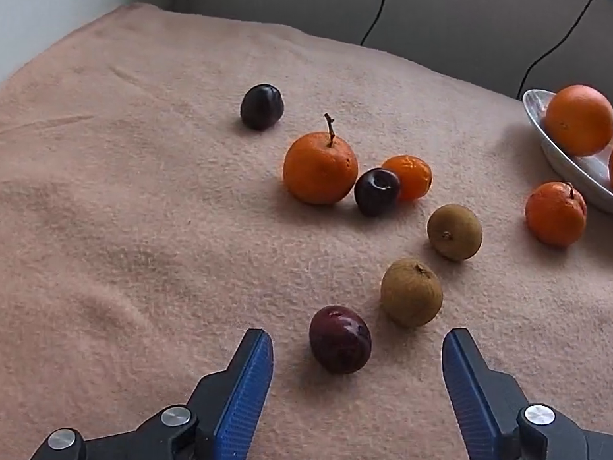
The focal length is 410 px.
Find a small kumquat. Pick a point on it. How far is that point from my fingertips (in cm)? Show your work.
Where the fingertips would meet: at (357, 338), depth: about 13.1 cm
Small kumquat: at (412, 176), depth: about 21.4 cm
Forward = object depth - fingertip depth = 21.4 - 13.1 = 8.3 cm
Right of the fingertips: about 2.9 cm
Down from the fingertips: about -6.5 cm
Distance = sqrt(forward^2 + right^2 + down^2) = sqrt(8.3^2 + 2.9^2 + (-6.5)^2) = 10.9 cm
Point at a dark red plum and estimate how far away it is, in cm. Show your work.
Position in the image: (339, 339)
Edge pixels: (340, 306), (340, 374)
Apparent size = 374 - 306 = 68 px
True size: about 2.4 cm
Distance = focal length * true size / apparent size = 410 * 2.4 / 68 = 14.5 cm
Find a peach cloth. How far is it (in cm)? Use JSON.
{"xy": [35, 257], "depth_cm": 12.8}
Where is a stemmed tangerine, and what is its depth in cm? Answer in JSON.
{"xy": [319, 168], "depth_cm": 18.7}
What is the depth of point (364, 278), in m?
0.17
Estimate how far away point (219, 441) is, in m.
0.07
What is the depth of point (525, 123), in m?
0.35
